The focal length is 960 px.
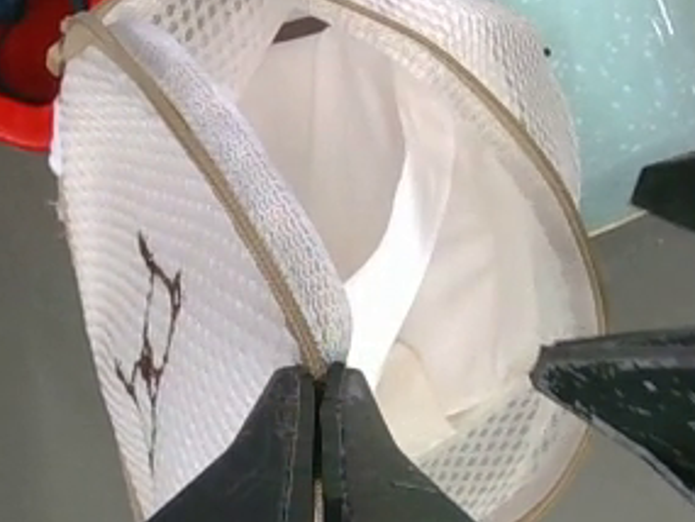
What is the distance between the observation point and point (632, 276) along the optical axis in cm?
41.6

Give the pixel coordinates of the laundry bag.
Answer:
[145,223]

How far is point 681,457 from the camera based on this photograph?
0.663 feet

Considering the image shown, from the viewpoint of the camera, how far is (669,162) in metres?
0.246

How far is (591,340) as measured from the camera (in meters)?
0.207

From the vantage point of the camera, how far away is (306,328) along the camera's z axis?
0.145 meters

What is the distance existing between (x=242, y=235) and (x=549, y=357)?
8.8cm

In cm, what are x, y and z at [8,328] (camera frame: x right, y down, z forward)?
(-13.6, 2.7, 37.8)

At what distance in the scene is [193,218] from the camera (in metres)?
0.163

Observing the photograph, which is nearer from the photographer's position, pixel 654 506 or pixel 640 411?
pixel 640 411

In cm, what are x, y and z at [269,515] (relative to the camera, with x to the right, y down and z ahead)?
(-0.7, 2.4, 8.8)

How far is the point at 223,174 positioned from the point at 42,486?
27.1 cm

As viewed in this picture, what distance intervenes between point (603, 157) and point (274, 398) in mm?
304

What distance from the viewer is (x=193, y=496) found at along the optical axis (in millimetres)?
92

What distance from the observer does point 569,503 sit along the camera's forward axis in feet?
1.355

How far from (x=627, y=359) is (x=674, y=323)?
23.8cm
